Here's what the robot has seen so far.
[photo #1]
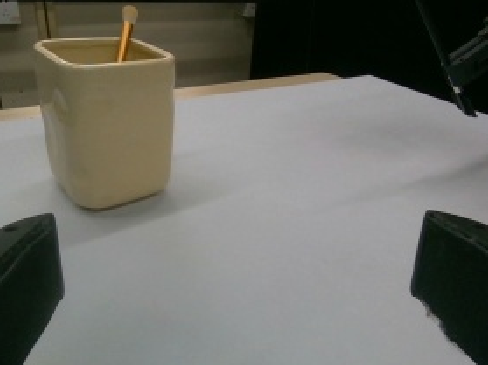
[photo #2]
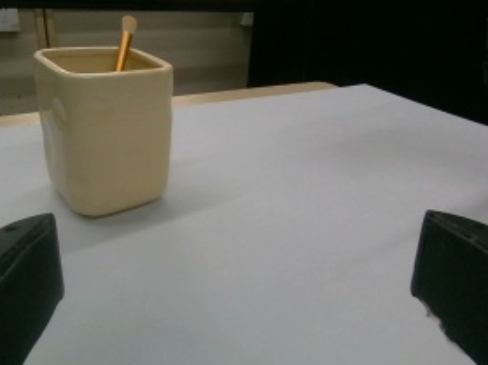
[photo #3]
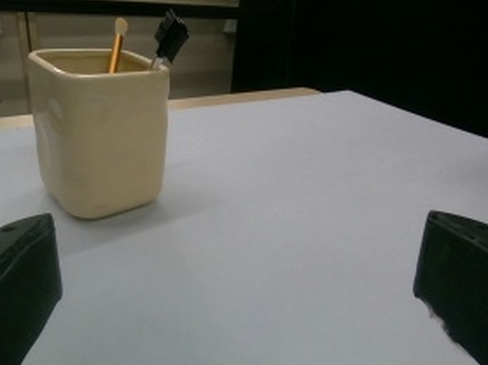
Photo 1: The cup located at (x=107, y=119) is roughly 9 cm across.
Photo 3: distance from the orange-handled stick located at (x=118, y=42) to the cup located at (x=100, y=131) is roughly 10 cm
